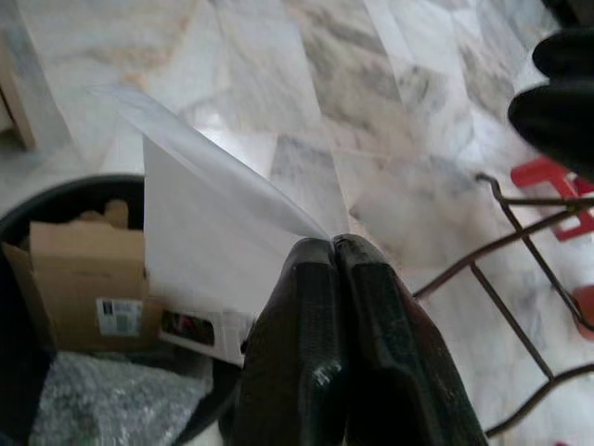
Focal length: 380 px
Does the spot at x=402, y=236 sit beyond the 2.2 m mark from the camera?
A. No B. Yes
A.
